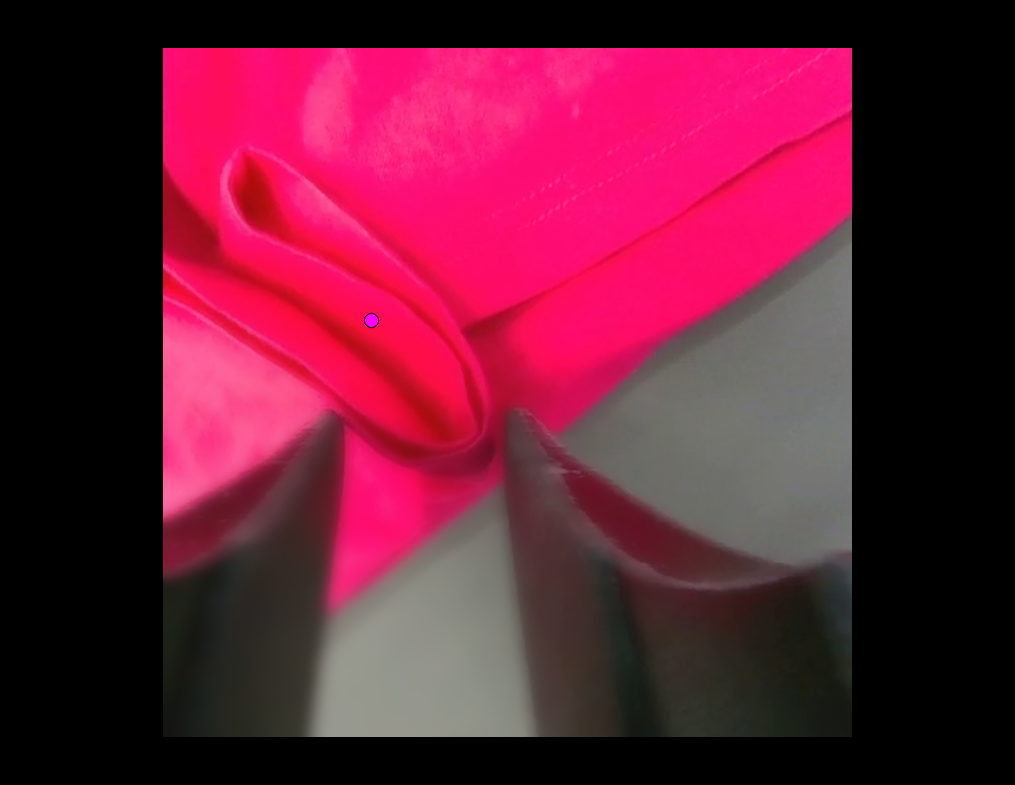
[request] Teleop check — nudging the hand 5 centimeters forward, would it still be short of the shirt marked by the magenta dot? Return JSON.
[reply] {"answer": false}
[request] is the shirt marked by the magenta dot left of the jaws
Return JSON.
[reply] {"answer": true}
